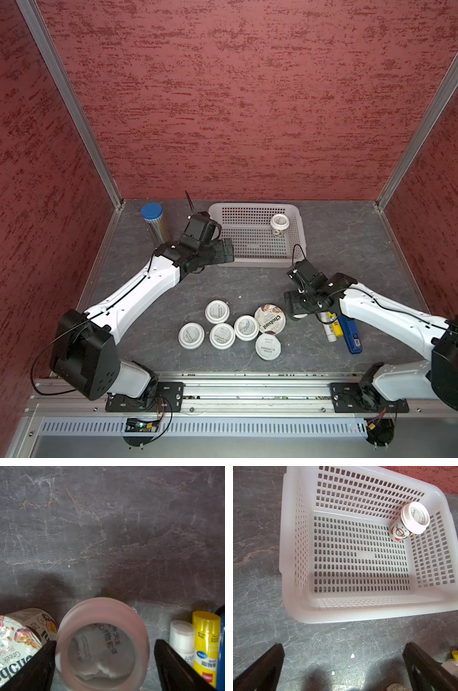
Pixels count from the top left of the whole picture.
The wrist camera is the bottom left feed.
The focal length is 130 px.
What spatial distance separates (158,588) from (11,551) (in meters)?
0.191

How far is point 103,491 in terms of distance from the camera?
14.6 centimetres

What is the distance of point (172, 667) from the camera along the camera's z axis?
7.4 cm

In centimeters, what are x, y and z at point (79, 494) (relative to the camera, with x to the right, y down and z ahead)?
(-3.9, -9.3, 14.6)

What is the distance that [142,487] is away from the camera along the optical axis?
5.78 inches

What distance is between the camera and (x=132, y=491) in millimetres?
147

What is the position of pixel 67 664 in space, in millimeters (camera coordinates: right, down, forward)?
(-29, 51, 80)

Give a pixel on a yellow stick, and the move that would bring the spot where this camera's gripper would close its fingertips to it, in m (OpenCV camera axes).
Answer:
(206, 637), offset (0.106, 0.010, 0.049)

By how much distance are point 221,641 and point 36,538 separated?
0.249m

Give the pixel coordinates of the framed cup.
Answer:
(102, 614)

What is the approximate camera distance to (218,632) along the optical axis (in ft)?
0.472

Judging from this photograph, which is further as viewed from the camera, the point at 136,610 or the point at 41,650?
the point at 136,610

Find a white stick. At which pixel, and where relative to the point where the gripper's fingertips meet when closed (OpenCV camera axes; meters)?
[181, 637], offset (0.082, 0.012, 0.051)

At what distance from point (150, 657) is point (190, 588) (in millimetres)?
97

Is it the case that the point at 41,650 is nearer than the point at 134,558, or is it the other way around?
the point at 41,650

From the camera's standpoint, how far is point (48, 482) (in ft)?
0.472

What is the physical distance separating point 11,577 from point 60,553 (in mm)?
73

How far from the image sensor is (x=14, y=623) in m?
0.104

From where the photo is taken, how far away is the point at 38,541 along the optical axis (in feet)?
0.497

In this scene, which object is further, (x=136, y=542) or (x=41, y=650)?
(x=136, y=542)
